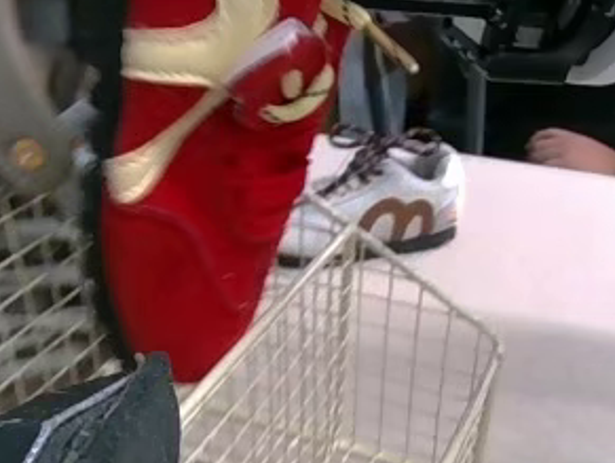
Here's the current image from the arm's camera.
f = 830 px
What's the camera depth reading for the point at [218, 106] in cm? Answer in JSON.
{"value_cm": 20.2}
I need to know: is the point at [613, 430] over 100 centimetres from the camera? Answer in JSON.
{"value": false}
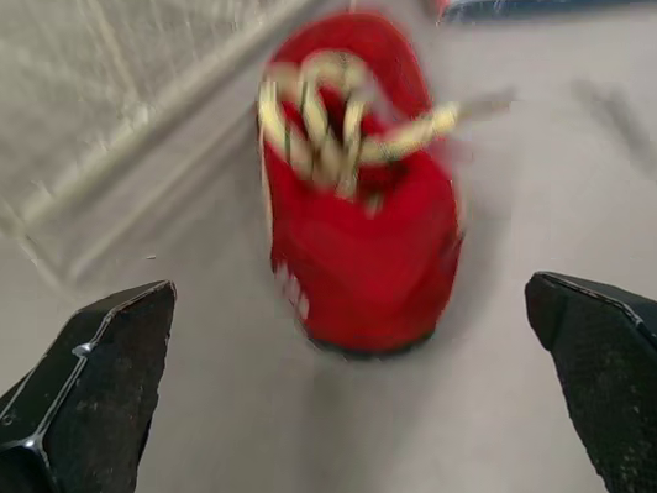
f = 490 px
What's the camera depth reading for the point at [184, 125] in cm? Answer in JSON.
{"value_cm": 21.9}
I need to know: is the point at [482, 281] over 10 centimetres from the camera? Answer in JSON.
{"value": true}
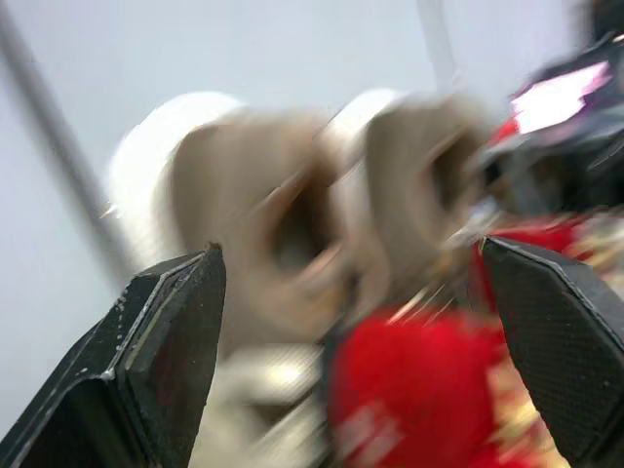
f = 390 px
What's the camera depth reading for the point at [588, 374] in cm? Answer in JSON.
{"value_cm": 6.2}
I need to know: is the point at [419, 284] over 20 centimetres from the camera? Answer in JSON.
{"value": true}
